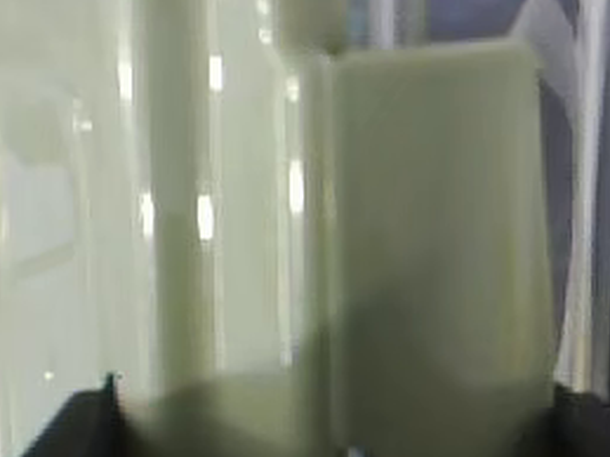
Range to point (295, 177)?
90 millimeters
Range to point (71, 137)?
119 millimeters
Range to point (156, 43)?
100 millimeters
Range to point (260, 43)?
92 millimeters
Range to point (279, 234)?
92 millimeters
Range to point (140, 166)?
103 millimeters
